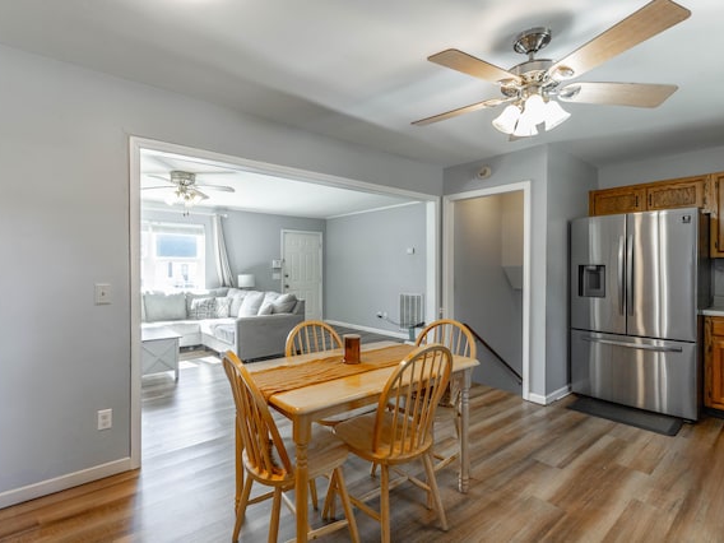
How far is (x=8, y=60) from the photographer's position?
1.94 m

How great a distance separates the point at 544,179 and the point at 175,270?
617 cm

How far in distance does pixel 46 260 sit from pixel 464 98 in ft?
9.08

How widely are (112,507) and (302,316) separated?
3.53 m

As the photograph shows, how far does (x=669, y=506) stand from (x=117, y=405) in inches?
128

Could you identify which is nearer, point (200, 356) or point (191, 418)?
point (191, 418)

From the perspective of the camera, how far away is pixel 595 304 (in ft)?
12.2

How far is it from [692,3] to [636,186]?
277 centimetres

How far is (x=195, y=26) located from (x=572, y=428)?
376 cm

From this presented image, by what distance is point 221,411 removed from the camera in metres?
3.37

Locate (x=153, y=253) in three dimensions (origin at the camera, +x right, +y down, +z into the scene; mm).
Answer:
(-3730, -329, 6542)

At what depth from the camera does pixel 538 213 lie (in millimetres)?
3639

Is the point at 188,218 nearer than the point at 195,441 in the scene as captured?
No

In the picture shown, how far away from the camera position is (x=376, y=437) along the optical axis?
169 cm

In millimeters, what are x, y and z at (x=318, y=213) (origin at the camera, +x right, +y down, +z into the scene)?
(-968, -1257, 8093)

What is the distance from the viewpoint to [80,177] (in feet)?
7.10

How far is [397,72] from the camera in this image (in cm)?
224

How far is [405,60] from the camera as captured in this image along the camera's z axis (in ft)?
6.96

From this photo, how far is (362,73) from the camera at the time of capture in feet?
7.38

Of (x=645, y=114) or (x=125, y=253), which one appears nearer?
(x=125, y=253)

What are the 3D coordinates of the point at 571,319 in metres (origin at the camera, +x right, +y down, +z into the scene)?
(2.14, 0.49, 3.93)

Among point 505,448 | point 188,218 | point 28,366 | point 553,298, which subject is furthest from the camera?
point 188,218

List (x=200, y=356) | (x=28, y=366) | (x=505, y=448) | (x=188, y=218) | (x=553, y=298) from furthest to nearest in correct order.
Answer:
(x=188, y=218)
(x=200, y=356)
(x=553, y=298)
(x=505, y=448)
(x=28, y=366)
